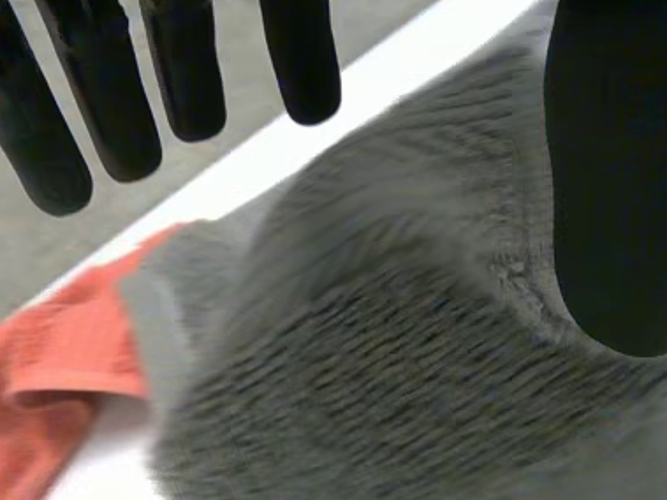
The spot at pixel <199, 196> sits 587mm from the camera.
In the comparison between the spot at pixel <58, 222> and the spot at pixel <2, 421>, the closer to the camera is the spot at pixel <2, 421>.
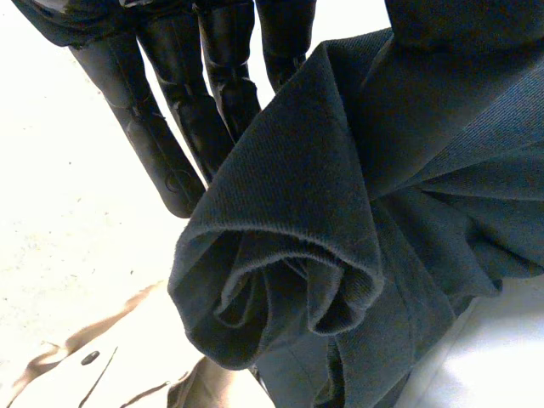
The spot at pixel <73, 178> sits 598mm from the camera.
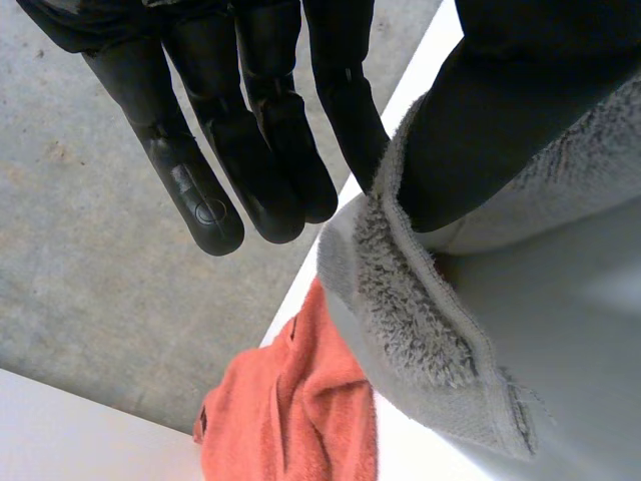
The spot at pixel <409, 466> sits 234mm from the camera.
